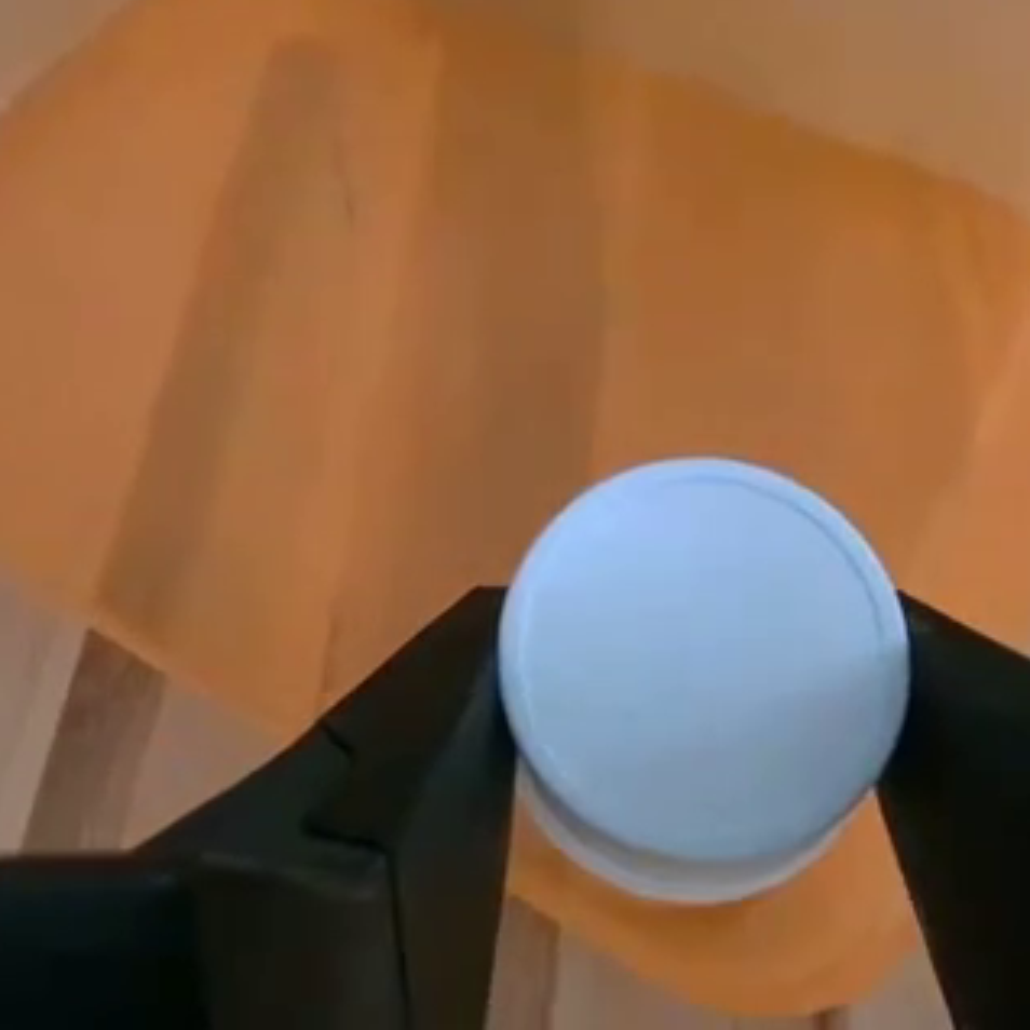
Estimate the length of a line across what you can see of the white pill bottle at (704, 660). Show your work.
Real size: about 4.0 cm
Opposite edges: (704, 461), (704, 905)
Size in pixels = 905 - 461 = 444 px
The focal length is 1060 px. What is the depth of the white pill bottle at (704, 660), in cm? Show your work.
Depth = focal length * real size / size in pixels = 1060 * 4.0 / 444 = 9.5 cm
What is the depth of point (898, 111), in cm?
22.6
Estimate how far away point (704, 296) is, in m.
0.22
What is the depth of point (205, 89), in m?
0.25
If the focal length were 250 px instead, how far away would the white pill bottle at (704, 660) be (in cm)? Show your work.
Depth = focal length * real size / size in pixels = 250 * 4.0 / 444 = 2.3 cm
